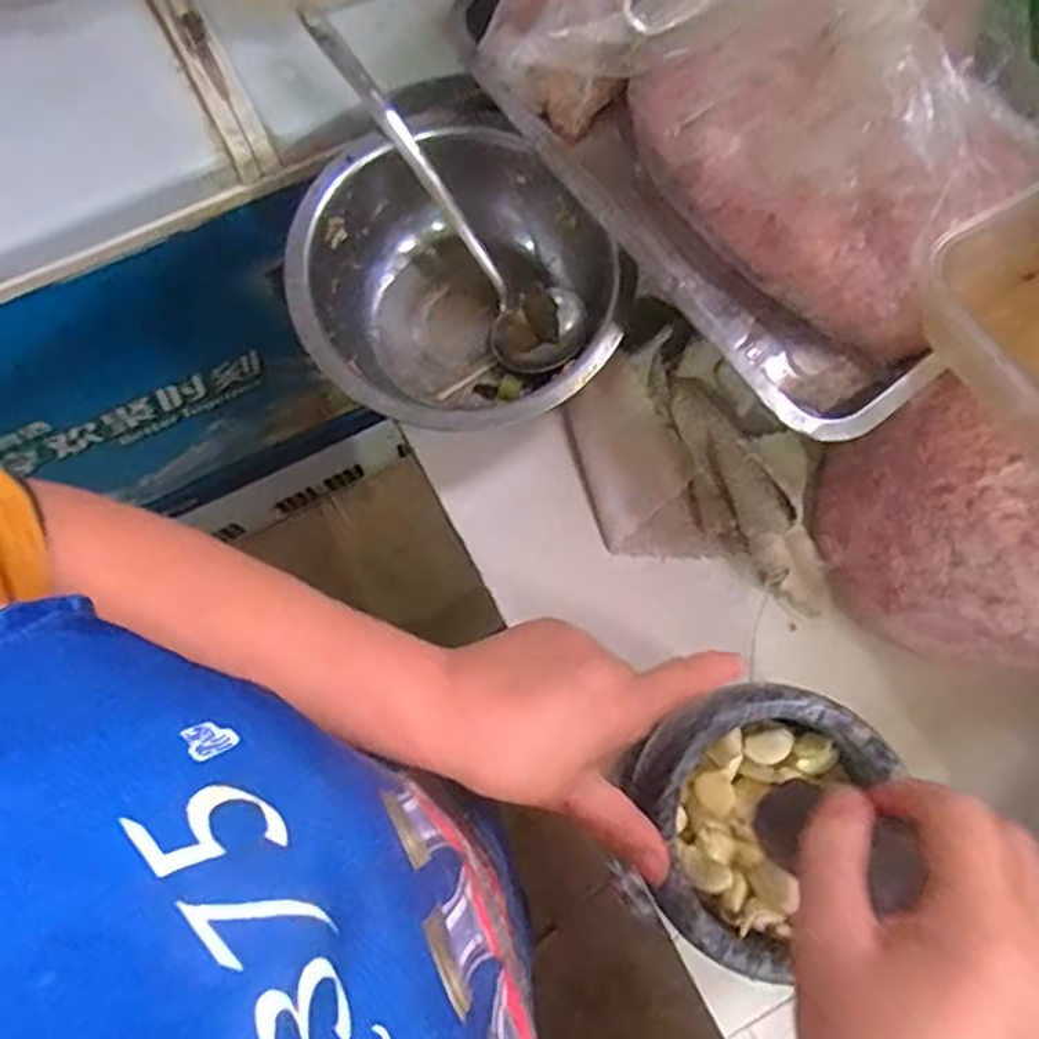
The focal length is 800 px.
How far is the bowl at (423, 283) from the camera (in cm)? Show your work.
Endpoints: (284, 270), (621, 270)
Physical size ≈ 23.6 cm
Size in pixels = 621 − 284 = 337 px
Distance from the camera = focal length × physical size ÷ size in pixels = 800 × 23.6 ÷ 337 = 56.0 cm
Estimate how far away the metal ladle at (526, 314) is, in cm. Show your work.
Endpoints: (323, 16), (532, 375)
Physical size ≈ 28.8 cm
Size in pixels = √((532 − 323)² + (375 − 16)²) = 415 px
Distance from the camera = focal length × physical size ÷ size in pixels = 800 × 28.8 ÷ 415 = 55.5 cm
